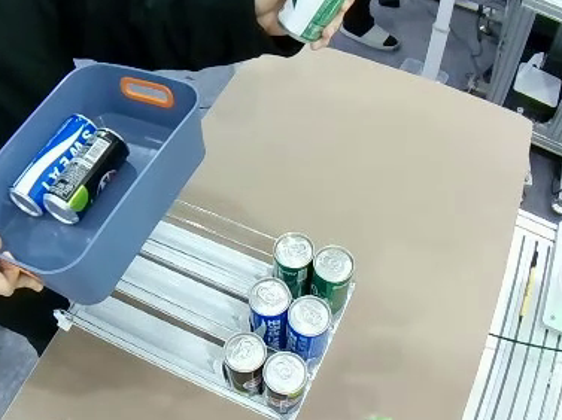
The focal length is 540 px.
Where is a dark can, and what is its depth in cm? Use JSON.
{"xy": [94, 166], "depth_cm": 60.4}
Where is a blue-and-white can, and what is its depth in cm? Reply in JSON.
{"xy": [69, 142], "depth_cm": 62.2}
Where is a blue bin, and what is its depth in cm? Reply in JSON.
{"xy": [82, 261], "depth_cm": 52.0}
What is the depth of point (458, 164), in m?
0.886
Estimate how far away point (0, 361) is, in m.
1.734
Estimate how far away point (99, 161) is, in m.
0.608
